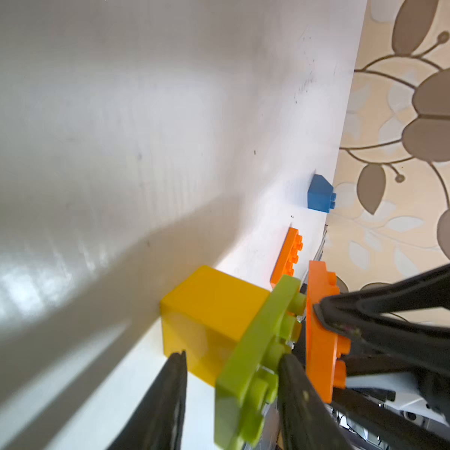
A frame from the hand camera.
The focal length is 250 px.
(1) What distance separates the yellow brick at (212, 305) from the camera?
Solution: 4.1 inches
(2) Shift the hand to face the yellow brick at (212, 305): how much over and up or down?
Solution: left 0.3 inches; up 0.5 inches
